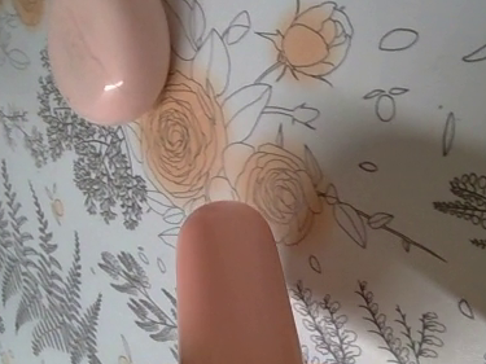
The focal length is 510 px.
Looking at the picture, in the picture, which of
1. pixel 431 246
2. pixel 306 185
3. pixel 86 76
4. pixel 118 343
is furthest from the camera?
pixel 118 343

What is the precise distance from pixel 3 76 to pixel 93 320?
0.122 metres

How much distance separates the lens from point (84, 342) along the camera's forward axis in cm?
22.5

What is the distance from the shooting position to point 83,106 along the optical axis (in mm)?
156

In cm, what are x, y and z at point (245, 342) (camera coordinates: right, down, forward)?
(0.0, 2.5, 7.9)

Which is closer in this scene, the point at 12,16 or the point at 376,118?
the point at 376,118

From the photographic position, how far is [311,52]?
119mm

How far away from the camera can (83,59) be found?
148mm

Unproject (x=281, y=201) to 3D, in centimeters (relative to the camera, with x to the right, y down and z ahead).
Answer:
(1.0, 0.5, 13.3)

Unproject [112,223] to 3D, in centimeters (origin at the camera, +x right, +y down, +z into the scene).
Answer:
(-5.0, 1.6, 19.2)

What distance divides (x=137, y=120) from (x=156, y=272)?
5.3 cm

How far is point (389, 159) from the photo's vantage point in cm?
11.0

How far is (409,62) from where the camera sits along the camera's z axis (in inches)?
4.09

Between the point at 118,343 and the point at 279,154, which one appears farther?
the point at 118,343

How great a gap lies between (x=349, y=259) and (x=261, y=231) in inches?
1.20

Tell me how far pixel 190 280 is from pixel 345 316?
0.162ft

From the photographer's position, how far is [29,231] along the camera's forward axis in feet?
0.809

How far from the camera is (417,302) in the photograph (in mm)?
110

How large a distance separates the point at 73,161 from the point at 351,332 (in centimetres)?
13.4

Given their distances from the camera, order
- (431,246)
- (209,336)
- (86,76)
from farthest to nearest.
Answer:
1. (86,76)
2. (431,246)
3. (209,336)

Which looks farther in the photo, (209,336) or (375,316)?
(375,316)

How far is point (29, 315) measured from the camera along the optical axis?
266mm
